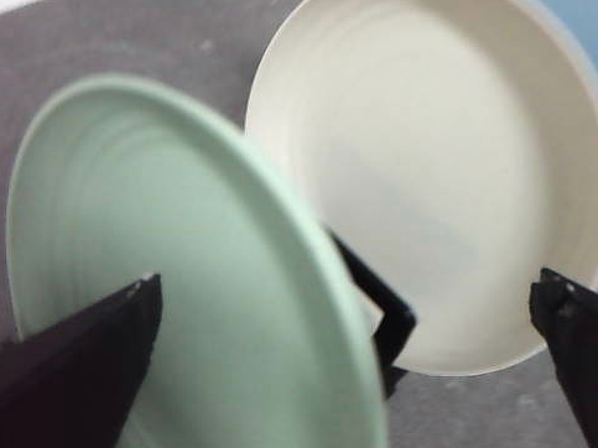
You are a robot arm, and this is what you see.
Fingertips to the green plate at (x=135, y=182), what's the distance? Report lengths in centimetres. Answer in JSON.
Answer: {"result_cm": 12.2}
